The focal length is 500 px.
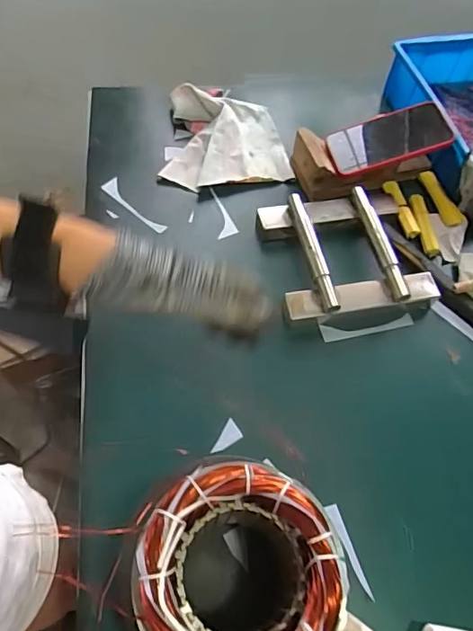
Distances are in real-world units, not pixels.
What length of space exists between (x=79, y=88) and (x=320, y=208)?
3.942ft

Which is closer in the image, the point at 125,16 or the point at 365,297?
the point at 365,297

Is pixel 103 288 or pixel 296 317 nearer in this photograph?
pixel 103 288

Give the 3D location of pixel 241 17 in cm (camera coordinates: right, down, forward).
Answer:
(1.5, -88.7, 148.2)

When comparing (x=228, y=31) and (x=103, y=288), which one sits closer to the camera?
(x=103, y=288)

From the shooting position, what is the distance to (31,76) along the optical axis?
1509 mm

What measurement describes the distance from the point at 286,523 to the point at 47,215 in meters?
0.27

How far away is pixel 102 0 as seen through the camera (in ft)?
4.55

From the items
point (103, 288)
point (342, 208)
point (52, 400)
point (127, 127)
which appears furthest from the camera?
point (52, 400)

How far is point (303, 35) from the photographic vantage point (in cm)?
156.0

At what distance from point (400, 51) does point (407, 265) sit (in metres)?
0.37

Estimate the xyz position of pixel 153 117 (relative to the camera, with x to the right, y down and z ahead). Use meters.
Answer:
(-0.130, -0.311, 0.781)

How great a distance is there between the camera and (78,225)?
12.61 inches

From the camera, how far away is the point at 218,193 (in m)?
0.71

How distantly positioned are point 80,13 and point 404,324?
53.98 inches

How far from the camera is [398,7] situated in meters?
1.48

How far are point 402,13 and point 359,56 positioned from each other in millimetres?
190

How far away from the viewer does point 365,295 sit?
61.8cm

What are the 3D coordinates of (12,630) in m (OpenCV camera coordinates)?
(-0.228, 0.320, 0.506)

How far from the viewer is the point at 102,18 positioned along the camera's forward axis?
1441 millimetres

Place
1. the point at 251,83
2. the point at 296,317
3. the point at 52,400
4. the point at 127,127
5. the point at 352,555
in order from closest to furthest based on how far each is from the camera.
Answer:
1. the point at 352,555
2. the point at 296,317
3. the point at 127,127
4. the point at 251,83
5. the point at 52,400

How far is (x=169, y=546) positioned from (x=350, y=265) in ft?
1.54

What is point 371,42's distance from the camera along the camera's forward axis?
160.2cm
